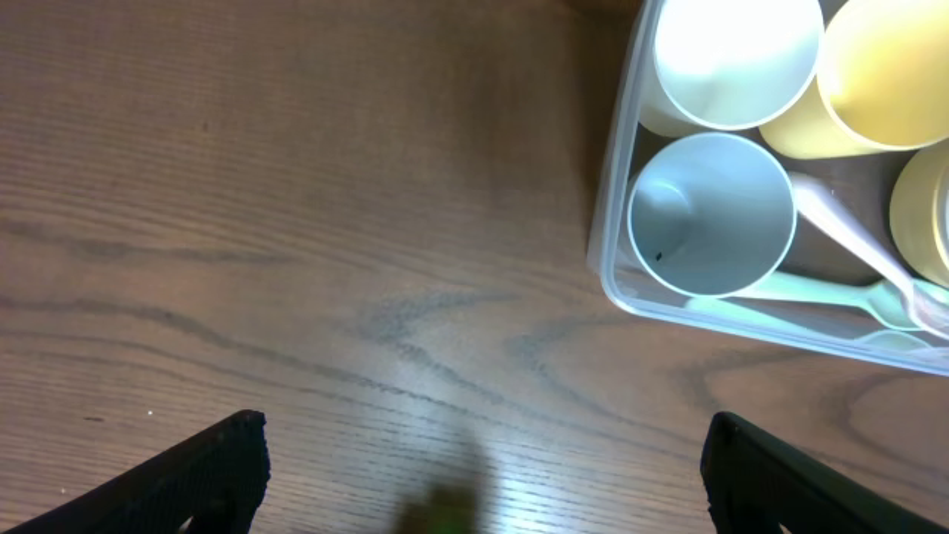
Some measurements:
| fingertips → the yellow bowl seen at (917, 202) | 31.3 cm. |
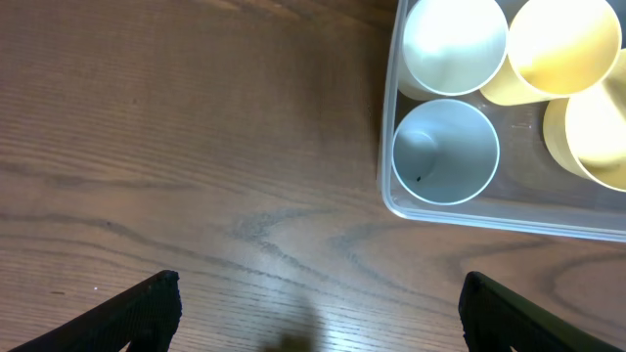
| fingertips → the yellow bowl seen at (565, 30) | 28.0 cm. |
